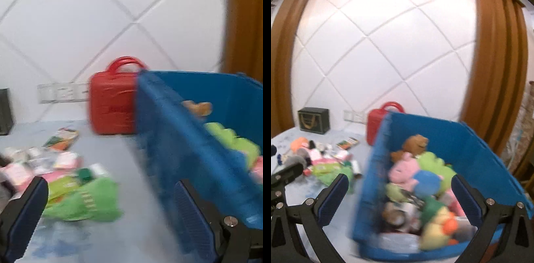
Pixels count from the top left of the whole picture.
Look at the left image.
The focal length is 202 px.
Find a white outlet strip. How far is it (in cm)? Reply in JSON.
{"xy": [61, 93], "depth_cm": 84.2}
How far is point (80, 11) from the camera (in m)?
0.69
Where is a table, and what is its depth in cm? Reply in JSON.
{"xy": [94, 259], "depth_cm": 37.2}
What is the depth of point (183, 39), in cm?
78.0
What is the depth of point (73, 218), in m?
0.44
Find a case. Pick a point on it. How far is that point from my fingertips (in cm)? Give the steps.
Where the fingertips would meet: at (109, 179), depth ~ 13.1 cm
Case: at (112, 105), depth ~ 72.3 cm
Forward = object depth - fingertip depth = 72.3 - 13.1 = 59.2 cm
Right of the fingertips ~ 1.0 cm
Down from the fingertips ~ -11.1 cm
Distance = sqrt(forward**2 + right**2 + down**2) = sqrt(59.2**2 + 1.0**2 + (-11.1)**2) = 60.2 cm
